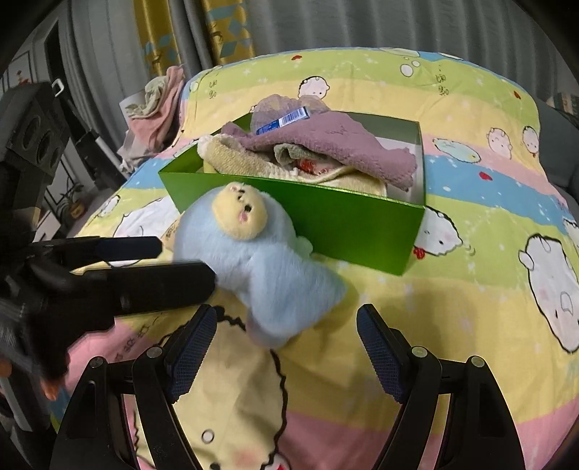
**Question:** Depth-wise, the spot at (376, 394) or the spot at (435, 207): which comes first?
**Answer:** the spot at (376, 394)

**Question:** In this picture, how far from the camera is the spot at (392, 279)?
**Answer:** 16.3 cm

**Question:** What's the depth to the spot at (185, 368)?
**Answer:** 7.0 cm

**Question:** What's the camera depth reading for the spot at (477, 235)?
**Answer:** 16.8 cm

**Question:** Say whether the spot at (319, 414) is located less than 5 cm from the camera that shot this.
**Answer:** nope

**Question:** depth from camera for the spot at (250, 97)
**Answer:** 45.0 cm

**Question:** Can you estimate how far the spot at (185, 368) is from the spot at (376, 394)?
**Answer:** 11.1 cm

